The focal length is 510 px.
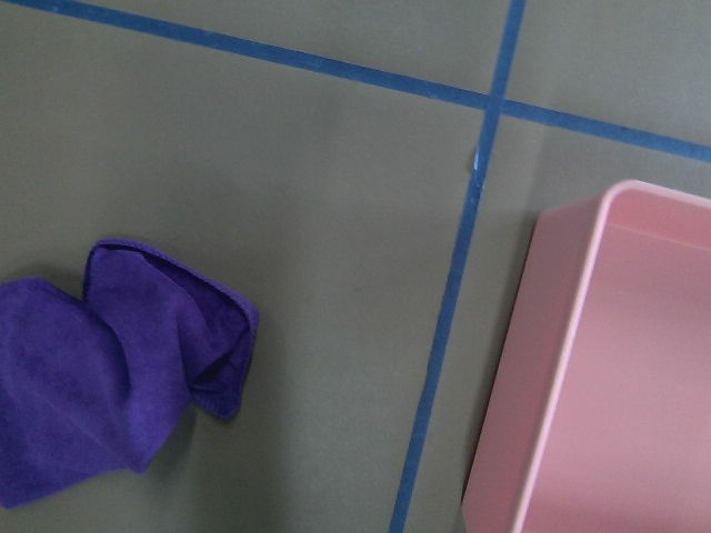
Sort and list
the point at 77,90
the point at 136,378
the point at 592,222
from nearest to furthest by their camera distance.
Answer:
the point at 592,222
the point at 136,378
the point at 77,90

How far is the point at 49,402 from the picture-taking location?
30.6cm

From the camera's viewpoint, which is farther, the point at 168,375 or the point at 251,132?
the point at 251,132

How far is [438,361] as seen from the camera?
1.153ft

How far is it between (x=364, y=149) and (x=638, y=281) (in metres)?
0.203

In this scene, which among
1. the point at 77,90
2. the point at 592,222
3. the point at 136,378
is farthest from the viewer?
the point at 77,90

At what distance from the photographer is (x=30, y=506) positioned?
0.349 metres

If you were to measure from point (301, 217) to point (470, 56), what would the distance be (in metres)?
0.153

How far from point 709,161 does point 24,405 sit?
0.469 metres

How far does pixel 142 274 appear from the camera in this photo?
0.321m

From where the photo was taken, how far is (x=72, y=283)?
1.112 feet

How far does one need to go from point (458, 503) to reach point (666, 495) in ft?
0.480

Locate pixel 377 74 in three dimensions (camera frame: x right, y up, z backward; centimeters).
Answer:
(1.4, 12.3, -33.3)

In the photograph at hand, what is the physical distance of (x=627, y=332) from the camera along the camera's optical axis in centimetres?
34.6

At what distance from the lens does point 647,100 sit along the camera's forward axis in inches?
13.41

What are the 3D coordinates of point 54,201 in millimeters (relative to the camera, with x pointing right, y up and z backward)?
(-197, 41, -335)

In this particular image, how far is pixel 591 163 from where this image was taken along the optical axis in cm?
34.3

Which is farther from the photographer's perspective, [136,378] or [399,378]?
[399,378]

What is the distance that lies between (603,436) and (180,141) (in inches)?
13.72

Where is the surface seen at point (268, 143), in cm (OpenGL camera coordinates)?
(-5.7, 7.9, -33.6)

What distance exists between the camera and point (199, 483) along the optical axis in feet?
1.158

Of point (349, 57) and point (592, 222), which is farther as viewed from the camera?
point (349, 57)

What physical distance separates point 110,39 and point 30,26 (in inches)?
2.02
